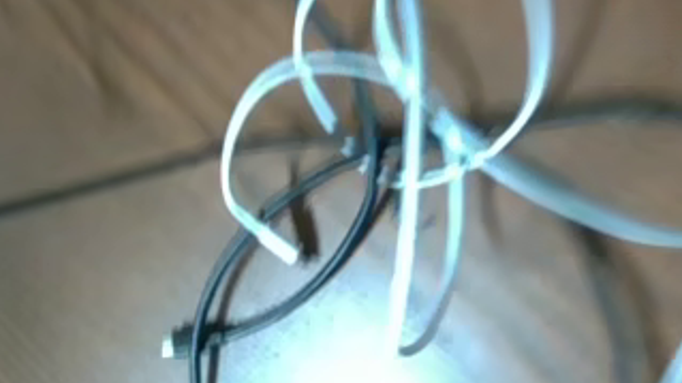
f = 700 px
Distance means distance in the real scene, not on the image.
Prompt: Could you work out the distance between pixel <253, 347> and pixel <266, 251>? No need to be exact.
Response: I get 42 millimetres.

Prompt: At what distance from the camera does pixel <355, 189> appear? No need to be exact.
Response: About 269 millimetres from the camera.

Prompt: What depth would a depth sensor at the camera report for pixel <167, 63>? No need to be exact.
Response: Approximately 302 millimetres.

